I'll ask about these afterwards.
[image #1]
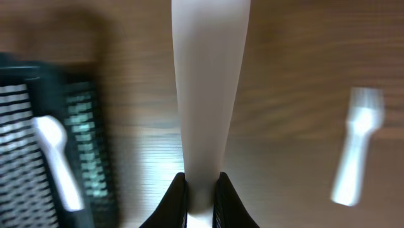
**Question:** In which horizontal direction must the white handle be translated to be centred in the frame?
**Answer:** Left

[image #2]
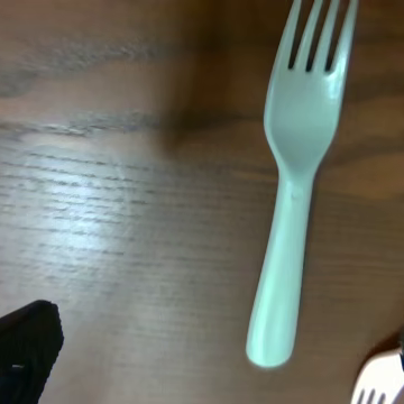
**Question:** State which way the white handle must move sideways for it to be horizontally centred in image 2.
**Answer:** Left

